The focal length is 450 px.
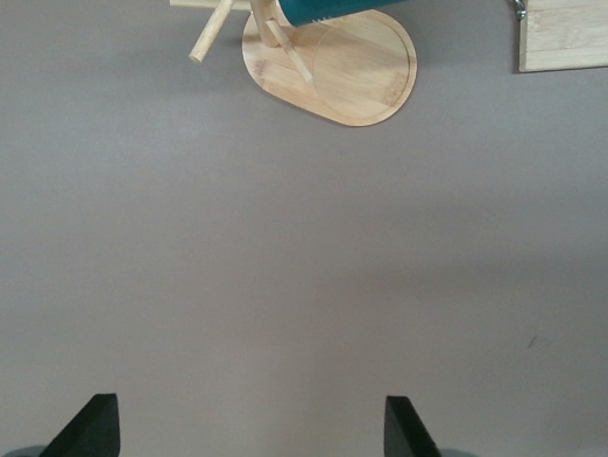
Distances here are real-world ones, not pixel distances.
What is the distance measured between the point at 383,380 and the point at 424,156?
0.315m

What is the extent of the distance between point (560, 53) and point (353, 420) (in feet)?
1.804

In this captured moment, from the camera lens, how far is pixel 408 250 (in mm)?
614

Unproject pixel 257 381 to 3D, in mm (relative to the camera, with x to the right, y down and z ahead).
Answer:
(-67, 221, 638)

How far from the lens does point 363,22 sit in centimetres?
56.2

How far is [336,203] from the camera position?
60.4 cm

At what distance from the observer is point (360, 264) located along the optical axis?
616mm

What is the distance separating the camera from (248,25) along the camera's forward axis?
561 millimetres

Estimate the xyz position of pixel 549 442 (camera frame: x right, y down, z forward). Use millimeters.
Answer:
(358, 313, 659)

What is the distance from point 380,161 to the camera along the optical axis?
597 millimetres

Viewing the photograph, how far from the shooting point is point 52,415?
2.100ft

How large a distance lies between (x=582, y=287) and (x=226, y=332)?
492 millimetres

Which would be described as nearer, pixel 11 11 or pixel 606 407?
pixel 11 11

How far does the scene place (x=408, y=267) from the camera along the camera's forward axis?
61.8 cm

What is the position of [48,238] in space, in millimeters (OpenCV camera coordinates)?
(-353, 14, 602)

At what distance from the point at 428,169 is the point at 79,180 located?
0.461 meters

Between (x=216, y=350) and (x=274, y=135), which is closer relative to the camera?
(x=274, y=135)

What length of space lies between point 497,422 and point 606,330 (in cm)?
19.6

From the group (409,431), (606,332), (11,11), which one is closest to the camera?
(409,431)

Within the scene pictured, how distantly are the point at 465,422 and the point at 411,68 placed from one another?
496 mm

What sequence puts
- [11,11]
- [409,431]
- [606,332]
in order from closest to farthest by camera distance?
[409,431] < [11,11] < [606,332]

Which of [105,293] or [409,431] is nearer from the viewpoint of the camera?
[409,431]

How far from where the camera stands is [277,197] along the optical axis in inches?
23.65
